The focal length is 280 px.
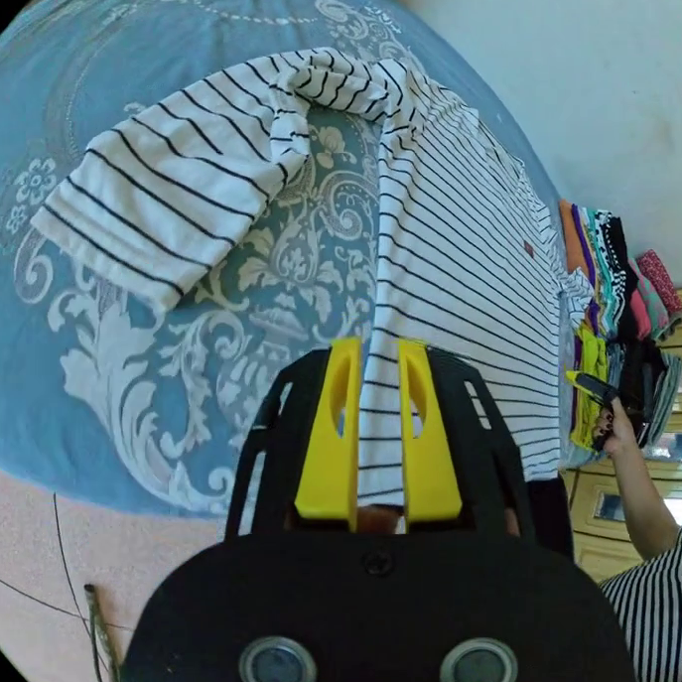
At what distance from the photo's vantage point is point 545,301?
0.687 meters

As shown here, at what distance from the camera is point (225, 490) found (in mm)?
228

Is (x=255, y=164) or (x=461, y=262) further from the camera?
(x=461, y=262)

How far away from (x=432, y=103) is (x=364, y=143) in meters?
0.291

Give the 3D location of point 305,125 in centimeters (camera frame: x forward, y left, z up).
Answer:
(25.6, 4.7, 23.6)

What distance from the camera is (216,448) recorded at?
229 millimetres

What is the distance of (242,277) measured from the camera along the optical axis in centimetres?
25.8

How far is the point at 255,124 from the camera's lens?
0.834ft

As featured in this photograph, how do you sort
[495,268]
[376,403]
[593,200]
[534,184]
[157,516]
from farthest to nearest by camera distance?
[593,200] → [534,184] → [495,268] → [376,403] → [157,516]

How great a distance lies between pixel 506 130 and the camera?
2.300 feet

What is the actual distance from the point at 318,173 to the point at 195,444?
1.052ft

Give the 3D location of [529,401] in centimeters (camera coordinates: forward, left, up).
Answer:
(56.3, -45.1, -14.5)

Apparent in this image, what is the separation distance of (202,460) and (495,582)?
24.7cm

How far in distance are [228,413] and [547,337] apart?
829mm

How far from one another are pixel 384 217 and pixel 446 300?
0.162 meters

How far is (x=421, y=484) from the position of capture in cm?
6.4

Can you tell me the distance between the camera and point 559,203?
96.9cm

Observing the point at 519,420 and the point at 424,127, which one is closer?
the point at 424,127

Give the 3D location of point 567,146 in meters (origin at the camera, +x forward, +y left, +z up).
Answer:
(0.785, -0.955, 0.887)

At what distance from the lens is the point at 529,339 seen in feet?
1.936

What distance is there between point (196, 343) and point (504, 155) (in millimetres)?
908

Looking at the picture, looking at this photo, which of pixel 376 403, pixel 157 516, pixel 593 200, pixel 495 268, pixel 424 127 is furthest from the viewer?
pixel 593 200

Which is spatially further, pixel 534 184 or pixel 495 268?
pixel 534 184
